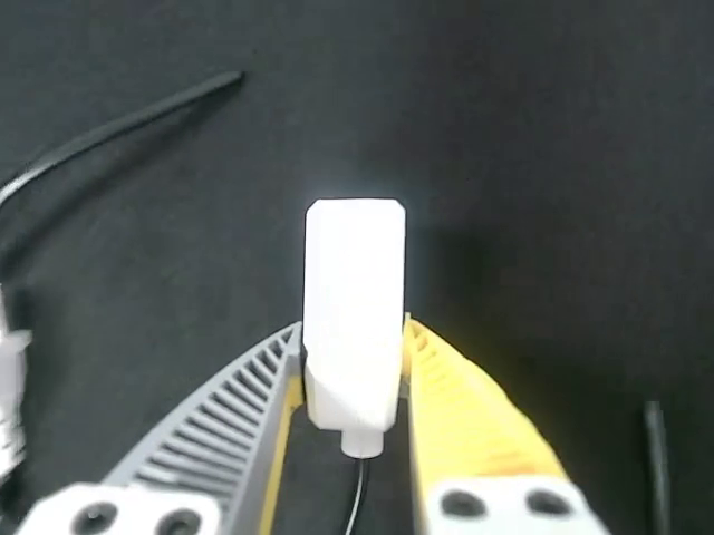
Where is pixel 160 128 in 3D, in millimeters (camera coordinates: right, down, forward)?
(-56, -40, 152)

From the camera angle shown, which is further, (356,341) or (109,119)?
(109,119)

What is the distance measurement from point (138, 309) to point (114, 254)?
18 millimetres

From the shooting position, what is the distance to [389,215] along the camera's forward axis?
112mm

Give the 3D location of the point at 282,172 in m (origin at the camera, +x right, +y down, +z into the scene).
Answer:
(-0.019, -0.027, 0.150)

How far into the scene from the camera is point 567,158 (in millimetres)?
147

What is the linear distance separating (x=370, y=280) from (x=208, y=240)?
0.197 ft

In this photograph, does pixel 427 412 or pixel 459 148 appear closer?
pixel 427 412

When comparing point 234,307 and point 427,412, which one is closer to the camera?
point 427,412

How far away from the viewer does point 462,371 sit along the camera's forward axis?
0.107 meters

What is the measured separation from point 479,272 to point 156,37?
0.119 meters

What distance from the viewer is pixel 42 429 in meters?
0.148

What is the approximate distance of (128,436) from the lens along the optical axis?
14.7 centimetres

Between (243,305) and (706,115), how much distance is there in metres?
0.145

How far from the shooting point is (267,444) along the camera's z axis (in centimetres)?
9.3

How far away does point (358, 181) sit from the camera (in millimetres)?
149

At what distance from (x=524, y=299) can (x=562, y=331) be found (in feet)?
0.045

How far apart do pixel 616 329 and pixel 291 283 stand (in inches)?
3.65

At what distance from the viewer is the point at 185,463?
84 millimetres

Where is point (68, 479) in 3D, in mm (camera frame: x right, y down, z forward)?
(-80, 63, 147)

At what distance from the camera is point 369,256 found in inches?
4.43
